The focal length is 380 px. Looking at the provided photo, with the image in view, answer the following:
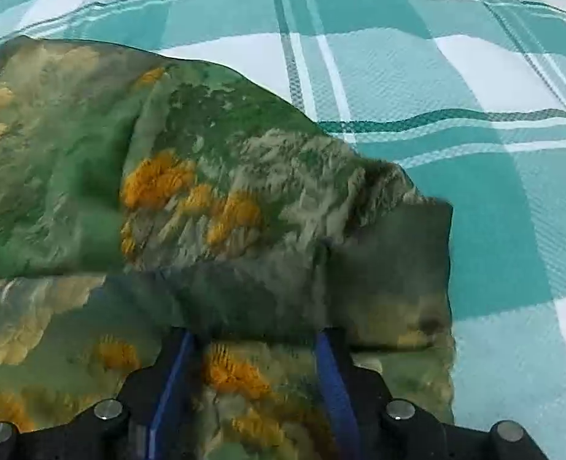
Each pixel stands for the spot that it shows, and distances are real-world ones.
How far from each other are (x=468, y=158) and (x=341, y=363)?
0.130 m

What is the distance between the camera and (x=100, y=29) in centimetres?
24.3

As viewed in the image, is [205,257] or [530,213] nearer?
[205,257]

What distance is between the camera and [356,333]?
0.096 meters

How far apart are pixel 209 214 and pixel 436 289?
0.066m

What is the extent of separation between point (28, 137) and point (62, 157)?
30 mm

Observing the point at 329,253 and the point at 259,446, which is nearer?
the point at 259,446

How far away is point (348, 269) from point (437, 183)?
8.8 cm

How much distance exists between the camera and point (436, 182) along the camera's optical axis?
160 millimetres

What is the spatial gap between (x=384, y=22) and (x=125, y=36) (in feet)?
0.606

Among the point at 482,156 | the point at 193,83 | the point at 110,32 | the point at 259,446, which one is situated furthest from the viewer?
the point at 110,32

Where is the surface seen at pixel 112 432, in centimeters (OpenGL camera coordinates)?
(-3.2, -3.9, -5.9)

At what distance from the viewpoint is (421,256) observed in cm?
9.6

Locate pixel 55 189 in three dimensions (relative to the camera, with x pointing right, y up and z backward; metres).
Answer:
(-0.077, 0.014, -0.111)

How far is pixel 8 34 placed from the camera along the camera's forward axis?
26.8 cm

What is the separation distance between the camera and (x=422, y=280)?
0.315 ft

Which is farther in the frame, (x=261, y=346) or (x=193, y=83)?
(x=193, y=83)

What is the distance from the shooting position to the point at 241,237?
0.326 ft

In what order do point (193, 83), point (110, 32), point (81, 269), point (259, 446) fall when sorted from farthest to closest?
point (110, 32), point (193, 83), point (81, 269), point (259, 446)

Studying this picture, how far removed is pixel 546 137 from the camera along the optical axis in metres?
0.169

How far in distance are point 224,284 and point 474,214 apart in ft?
0.377

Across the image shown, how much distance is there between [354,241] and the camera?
9.8 centimetres

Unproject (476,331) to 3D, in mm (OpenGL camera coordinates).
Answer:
(74, -38, -125)
